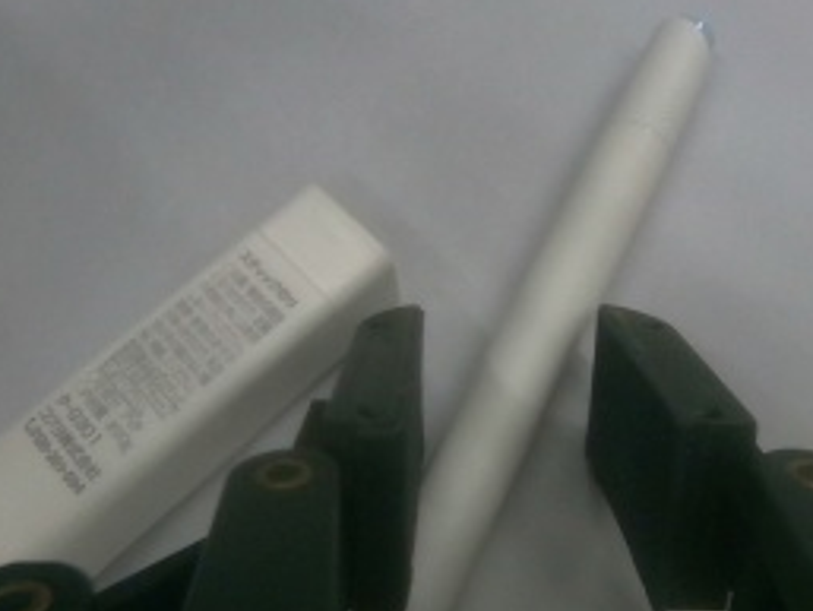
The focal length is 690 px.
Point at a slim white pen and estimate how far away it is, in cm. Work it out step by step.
Pixel: (482, 451)
Edges: (494, 340), (557, 371)
Size in the image = √((557 - 494)² + (371 - 340)²) = 70 px
True size ≈ 1.1 cm
Distance from the camera = focal length × true size / size in the image = 690 × 1.1 / 70 = 10.8 cm
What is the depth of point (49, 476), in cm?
8.7
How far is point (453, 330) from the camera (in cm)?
11.6
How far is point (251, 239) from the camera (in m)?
0.101
